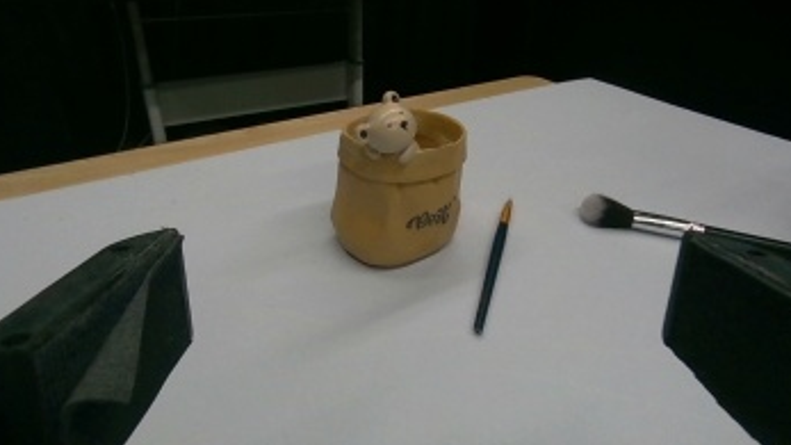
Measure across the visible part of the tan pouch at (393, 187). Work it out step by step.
Physical span ≈ 7.5 cm
Edges: (339, 181), (459, 195)
Apparent span = √((459 − 339)² + (195 − 181)²) = 121 px
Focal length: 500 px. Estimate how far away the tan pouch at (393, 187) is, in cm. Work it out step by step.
Depth = focal length × physical span ÷ apparent span = 500 × 7.5 ÷ 121 = 31.0 cm
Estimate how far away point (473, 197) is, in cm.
39.3
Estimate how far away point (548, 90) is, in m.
0.639
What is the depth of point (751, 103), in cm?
99.0
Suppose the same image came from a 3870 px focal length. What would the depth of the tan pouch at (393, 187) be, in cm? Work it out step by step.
Depth = focal length × physical span ÷ apparent span = 3870 × 7.5 ÷ 121 = 239.9 cm
